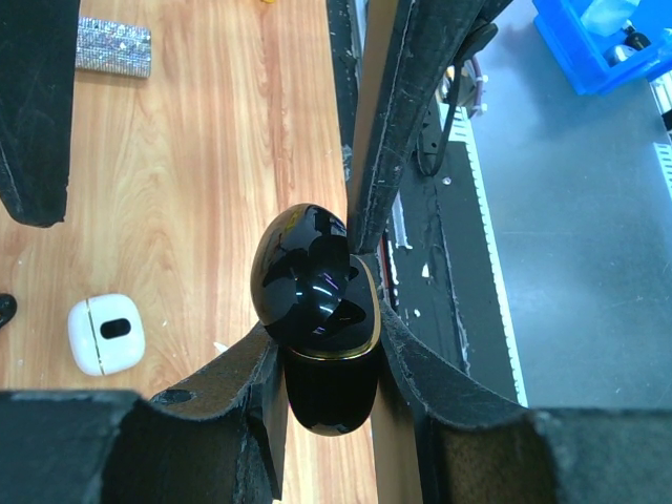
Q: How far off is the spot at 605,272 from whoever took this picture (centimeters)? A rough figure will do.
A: 53 cm
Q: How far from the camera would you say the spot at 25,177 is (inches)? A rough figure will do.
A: 4 in
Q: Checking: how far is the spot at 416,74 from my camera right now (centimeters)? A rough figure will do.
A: 8 cm
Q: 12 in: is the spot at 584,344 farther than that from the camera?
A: yes
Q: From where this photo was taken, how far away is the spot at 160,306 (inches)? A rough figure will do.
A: 13 in
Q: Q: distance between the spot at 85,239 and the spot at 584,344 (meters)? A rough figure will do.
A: 0.49 m
